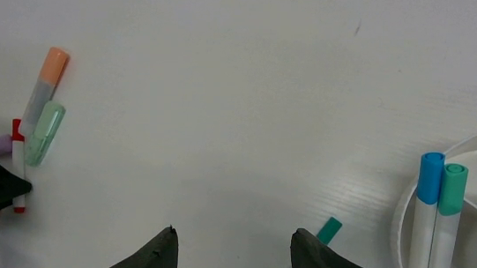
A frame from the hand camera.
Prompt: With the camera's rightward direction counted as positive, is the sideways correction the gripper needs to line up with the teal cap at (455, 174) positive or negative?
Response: Positive.

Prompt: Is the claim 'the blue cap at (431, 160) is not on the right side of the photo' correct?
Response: No.

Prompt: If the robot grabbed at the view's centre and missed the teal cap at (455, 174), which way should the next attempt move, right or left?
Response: Right.

